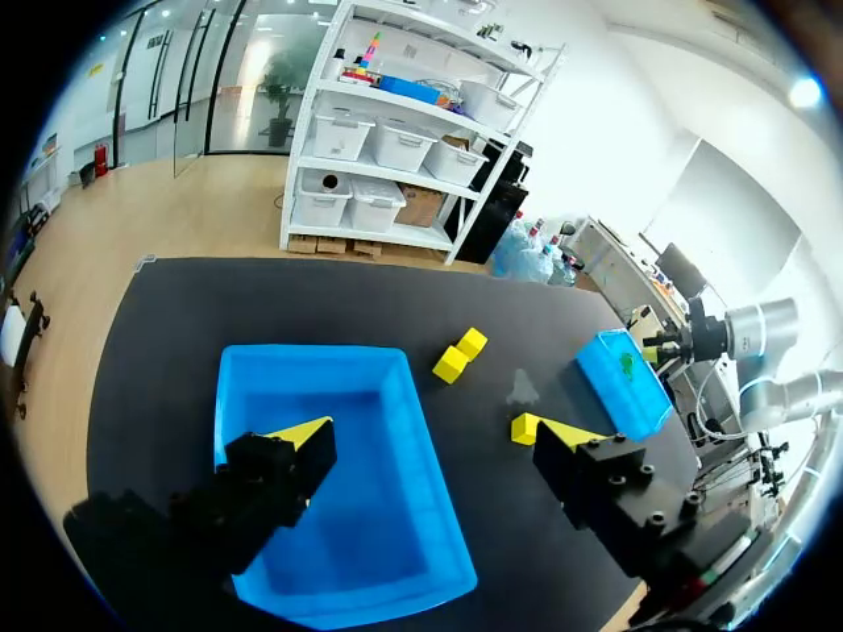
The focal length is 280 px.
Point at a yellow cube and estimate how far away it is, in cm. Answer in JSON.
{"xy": [452, 362], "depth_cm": 33.5}
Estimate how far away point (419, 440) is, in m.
0.22
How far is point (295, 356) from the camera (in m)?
0.21
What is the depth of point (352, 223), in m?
1.49
